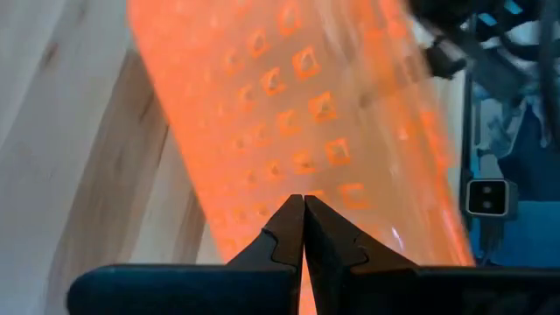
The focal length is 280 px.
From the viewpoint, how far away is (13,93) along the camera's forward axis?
17.9 centimetres

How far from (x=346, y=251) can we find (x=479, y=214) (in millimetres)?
374

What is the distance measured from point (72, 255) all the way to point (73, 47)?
0.465 feet

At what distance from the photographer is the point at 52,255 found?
0.178m

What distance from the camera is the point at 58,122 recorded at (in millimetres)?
187

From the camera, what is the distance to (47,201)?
0.590 feet

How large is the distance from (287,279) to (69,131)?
0.215 m

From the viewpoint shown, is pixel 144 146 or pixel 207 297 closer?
pixel 207 297

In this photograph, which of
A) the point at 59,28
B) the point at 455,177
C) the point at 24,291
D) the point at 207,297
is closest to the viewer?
the point at 207,297

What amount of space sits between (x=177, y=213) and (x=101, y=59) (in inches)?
4.93

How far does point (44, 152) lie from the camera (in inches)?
7.17

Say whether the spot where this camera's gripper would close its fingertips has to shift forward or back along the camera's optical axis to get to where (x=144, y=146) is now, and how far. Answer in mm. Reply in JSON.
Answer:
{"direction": "forward", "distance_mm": 100}

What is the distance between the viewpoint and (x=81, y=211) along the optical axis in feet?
0.615

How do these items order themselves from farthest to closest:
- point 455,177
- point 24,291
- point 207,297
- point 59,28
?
point 455,177 → point 59,28 → point 24,291 → point 207,297

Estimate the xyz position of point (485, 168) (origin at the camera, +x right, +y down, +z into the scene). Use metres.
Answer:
(0.274, 0.012, 0.379)

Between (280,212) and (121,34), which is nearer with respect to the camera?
(280,212)

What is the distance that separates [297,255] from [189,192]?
0.175 metres

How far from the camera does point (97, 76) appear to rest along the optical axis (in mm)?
201

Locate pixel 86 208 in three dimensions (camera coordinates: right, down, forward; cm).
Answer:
(-13.2, 3.3, 18.9)

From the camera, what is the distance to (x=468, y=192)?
36.5 cm

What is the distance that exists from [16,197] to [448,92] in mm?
465

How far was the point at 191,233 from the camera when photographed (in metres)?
0.217

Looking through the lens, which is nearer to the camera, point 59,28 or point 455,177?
point 59,28

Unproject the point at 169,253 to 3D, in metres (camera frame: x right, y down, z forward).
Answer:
(-0.083, 0.069, 0.208)

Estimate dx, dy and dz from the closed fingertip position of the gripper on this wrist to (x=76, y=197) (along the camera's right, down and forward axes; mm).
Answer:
(-147, 6, 77)

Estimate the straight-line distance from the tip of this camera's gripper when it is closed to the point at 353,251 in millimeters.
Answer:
46

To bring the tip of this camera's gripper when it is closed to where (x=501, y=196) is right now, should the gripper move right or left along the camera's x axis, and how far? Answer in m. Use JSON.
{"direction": "right", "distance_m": 0.255}
